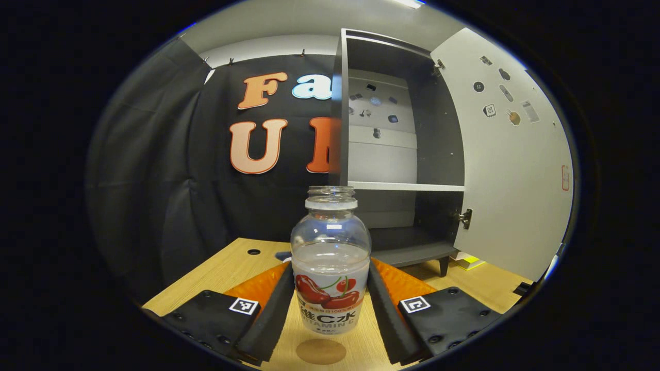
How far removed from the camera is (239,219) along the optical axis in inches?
29.78

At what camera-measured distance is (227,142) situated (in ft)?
2.443

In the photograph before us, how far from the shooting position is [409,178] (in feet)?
2.009

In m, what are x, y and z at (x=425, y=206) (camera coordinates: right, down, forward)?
(0.363, 0.085, 0.544)

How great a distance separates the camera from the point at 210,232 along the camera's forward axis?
2.362 ft

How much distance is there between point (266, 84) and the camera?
0.753m

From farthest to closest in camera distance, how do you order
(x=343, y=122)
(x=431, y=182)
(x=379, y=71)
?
(x=379, y=71) → (x=431, y=182) → (x=343, y=122)

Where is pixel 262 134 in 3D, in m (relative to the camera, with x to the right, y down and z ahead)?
(-0.339, -0.305, 0.746)

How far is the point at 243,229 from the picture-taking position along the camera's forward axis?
0.760 metres

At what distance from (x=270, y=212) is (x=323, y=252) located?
2.361 ft

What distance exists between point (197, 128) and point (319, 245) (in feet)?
3.358

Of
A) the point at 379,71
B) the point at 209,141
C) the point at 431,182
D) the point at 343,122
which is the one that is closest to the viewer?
the point at 343,122

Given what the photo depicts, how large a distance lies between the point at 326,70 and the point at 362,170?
0.797 meters

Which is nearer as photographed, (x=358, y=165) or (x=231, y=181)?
(x=358, y=165)

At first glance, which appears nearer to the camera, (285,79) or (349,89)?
(349,89)

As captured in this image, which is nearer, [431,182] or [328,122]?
[431,182]

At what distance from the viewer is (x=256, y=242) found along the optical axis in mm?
707

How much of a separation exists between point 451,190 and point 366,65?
692mm

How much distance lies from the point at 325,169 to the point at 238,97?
731mm

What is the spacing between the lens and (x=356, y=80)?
1.967 ft

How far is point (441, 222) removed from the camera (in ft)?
1.458

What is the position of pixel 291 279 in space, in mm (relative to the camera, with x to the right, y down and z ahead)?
(-31, 87, 114)

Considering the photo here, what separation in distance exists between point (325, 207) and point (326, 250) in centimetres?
3.3
